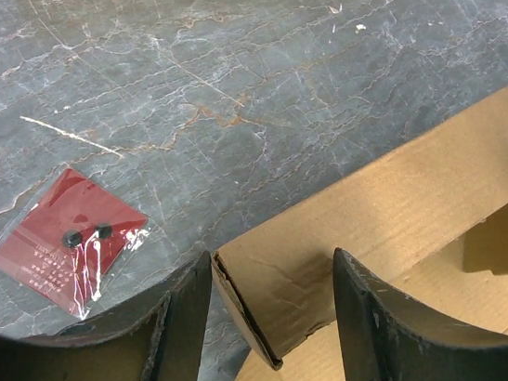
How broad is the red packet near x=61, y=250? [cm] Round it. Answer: 6 centimeters
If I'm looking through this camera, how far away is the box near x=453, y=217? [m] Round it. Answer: 0.17 meters
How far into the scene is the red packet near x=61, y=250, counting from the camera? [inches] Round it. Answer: 8 inches
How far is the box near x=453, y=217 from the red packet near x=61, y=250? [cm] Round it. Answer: 22 centimeters
